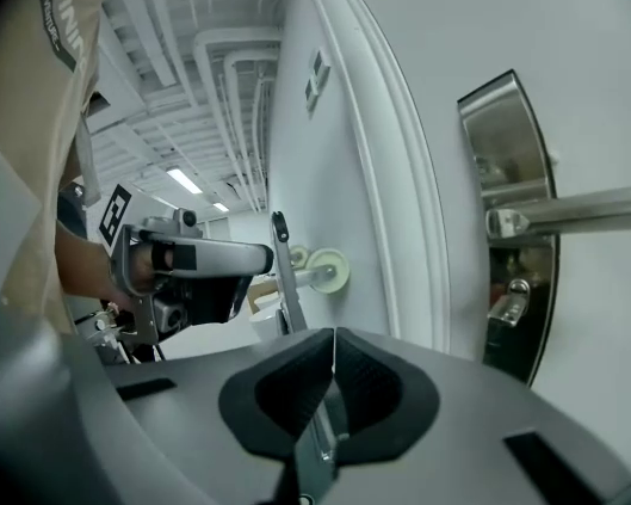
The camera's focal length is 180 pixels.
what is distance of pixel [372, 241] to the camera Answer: ~349 mm.
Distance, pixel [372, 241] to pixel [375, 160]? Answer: ~158 mm.
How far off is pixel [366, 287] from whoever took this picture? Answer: ~419 mm.
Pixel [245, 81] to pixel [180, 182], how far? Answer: ~1846 mm.
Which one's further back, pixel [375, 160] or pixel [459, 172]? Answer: Pixel [375, 160].
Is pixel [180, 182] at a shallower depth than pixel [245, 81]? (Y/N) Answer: N.
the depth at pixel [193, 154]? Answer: ~2123 mm.
